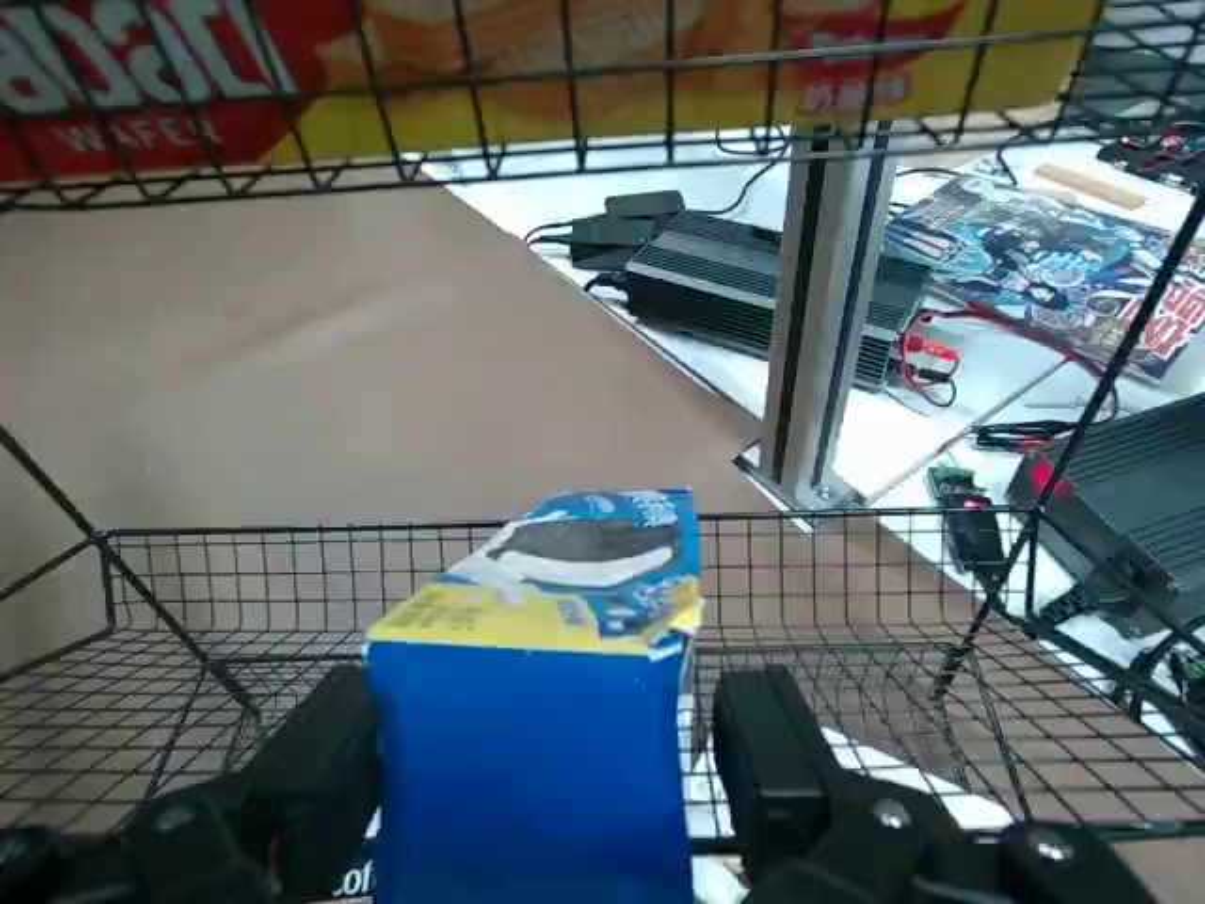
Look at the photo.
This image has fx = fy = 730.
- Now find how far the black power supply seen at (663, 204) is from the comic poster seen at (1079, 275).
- approx 416 mm
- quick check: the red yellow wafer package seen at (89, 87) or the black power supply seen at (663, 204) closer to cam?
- The red yellow wafer package, I think.
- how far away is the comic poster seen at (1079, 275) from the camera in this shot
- Roughly 668 mm.
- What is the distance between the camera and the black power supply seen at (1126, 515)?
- Close to 430 mm.
